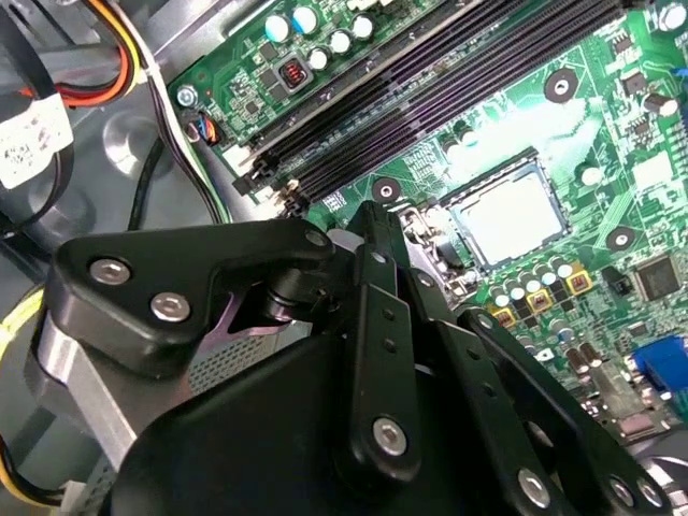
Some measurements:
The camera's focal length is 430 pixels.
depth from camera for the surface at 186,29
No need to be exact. 15 cm
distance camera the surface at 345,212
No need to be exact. 18 cm
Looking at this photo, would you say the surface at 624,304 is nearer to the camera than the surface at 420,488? nope
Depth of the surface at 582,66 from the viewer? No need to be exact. 15 cm
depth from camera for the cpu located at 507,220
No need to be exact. 18 cm
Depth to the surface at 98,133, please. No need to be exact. 18 cm
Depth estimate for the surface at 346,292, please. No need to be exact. 11 cm
